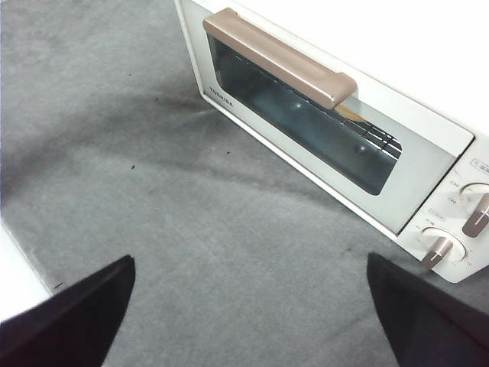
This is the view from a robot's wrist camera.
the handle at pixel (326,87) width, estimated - 2.6 centimeters
